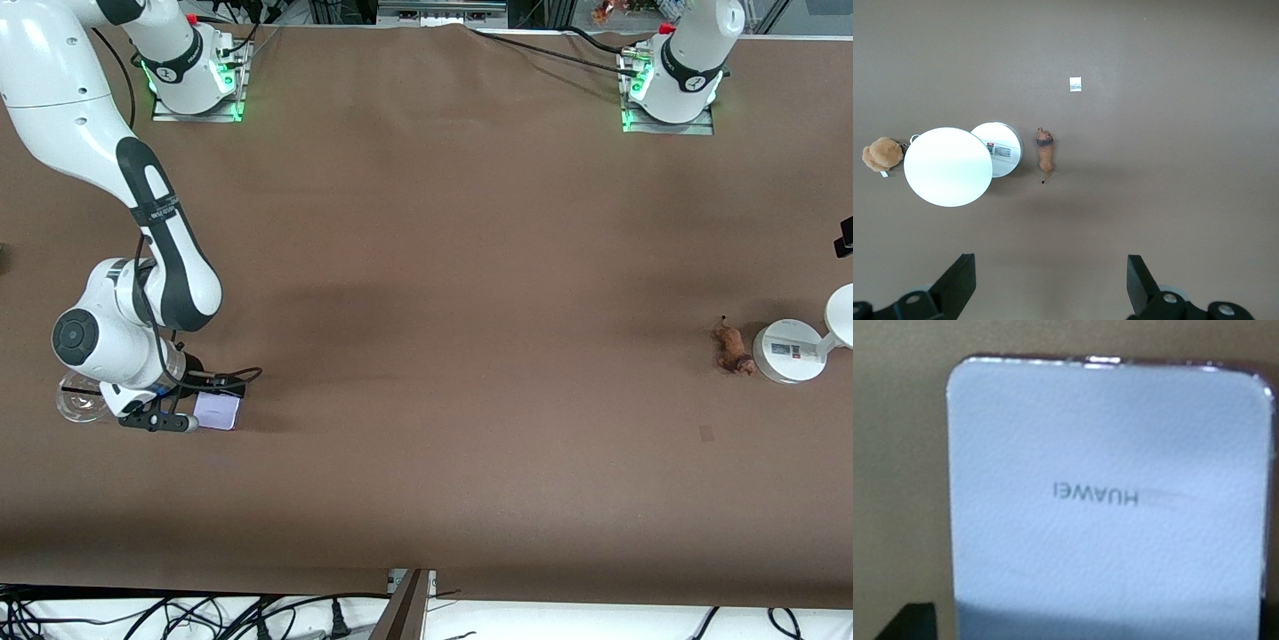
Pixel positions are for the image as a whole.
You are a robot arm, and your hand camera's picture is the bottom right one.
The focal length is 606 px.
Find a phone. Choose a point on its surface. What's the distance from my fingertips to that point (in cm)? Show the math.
Where the fingertips would meet: pixel (1118, 623), depth ≈ 16.4 cm
Phone: pixel (1108, 527), depth ≈ 13.5 cm
Forward = object depth - fingertip depth = 13.5 - 16.4 = -2.9 cm
Right of the fingertips ≈ 0.0 cm
Down from the fingertips ≈ -3.2 cm
Straight-line distance = sqrt(forward^2 + right^2 + down^2) = sqrt((-2.9)^2 + 0.0^2 + (-3.2)^2) = 4.3 cm
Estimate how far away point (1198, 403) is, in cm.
12.7
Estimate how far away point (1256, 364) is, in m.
0.140
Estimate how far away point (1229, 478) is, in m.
0.128
